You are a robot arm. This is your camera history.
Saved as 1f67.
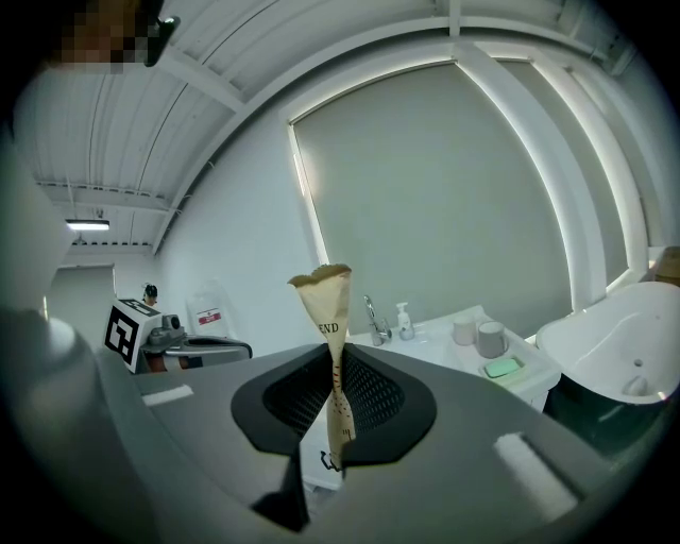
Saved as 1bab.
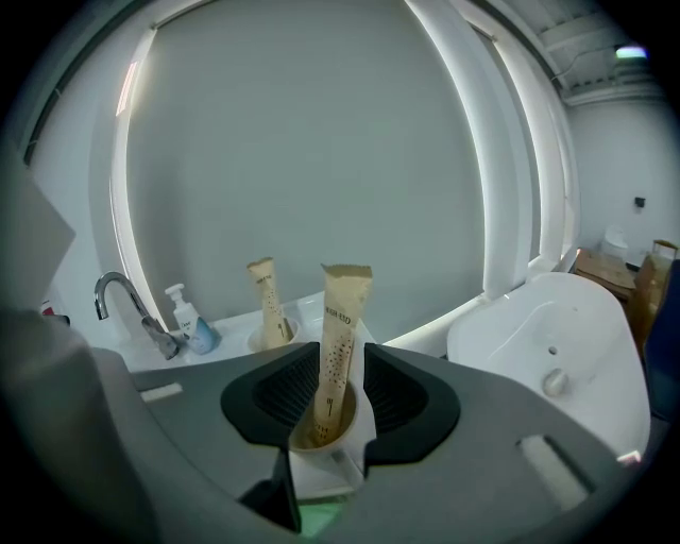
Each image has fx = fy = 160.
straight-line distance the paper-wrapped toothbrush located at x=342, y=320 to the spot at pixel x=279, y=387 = 5.6 cm
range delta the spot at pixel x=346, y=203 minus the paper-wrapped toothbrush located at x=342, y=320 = 38.2 cm
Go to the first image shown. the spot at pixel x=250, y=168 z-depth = 110.3 cm
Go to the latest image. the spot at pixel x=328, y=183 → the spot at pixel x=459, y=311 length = 86.6 cm
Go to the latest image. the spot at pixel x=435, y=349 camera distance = 58.5 cm
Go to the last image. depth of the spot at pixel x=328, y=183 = 45.9 cm
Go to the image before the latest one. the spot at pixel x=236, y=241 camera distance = 115.6 cm
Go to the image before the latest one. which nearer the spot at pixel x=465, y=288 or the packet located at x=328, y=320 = the packet located at x=328, y=320
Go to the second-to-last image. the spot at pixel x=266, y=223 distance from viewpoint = 102.1 cm
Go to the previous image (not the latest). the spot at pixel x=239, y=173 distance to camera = 115.8 cm
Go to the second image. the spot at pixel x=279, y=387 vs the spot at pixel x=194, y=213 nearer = the spot at pixel x=279, y=387
